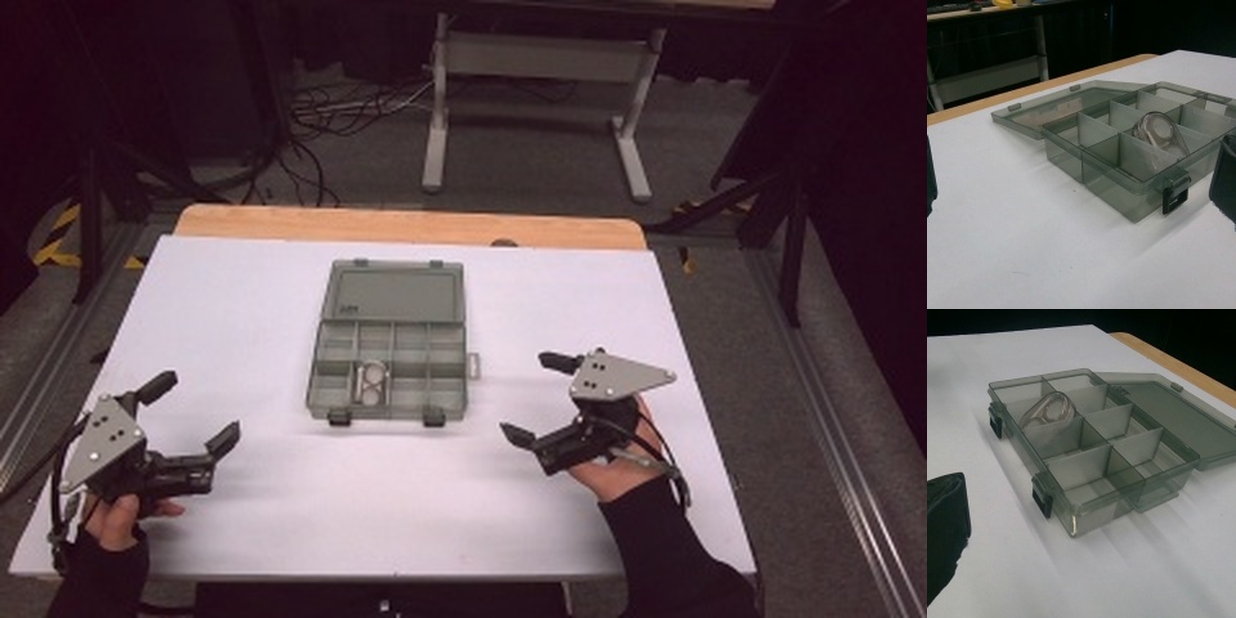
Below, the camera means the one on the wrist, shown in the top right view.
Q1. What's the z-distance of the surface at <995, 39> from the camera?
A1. I'd estimate 157.0 cm.

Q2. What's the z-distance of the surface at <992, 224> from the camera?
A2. I'd estimate 22.5 cm.

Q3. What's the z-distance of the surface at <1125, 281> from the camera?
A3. I'd estimate 18.4 cm.

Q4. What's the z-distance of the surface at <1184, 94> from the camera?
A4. I'd estimate 36.1 cm.

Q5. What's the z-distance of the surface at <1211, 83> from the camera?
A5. I'd estimate 50.1 cm.

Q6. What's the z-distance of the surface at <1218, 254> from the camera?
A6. I'd estimate 20.3 cm.

